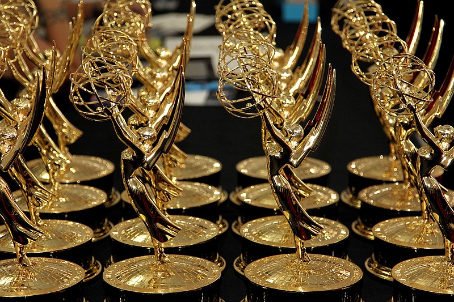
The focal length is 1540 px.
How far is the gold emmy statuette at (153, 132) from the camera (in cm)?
250.2
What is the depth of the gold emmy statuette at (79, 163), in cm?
253.5
